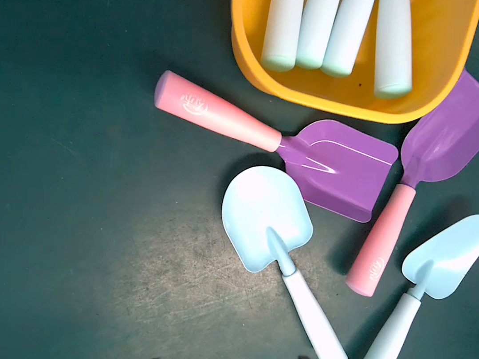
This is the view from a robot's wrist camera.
Question: For a loop over y counting down from height-1 in top-left-origin pixel coordinates, which is reached first, the purple shovel at (452,133) or the light blue shovel at (265,216)?
Answer: the light blue shovel

Question: If a scanner moves across this frame right to left, which of the light blue shovel at (265,216) or the purple shovel at (452,133) gets scanned earlier?
Answer: the purple shovel

Question: Suppose the purple shovel at (452,133) is dragged straight away from the light blue shovel at (265,216). Which way does it move in the camera's view, right or left?
Answer: right

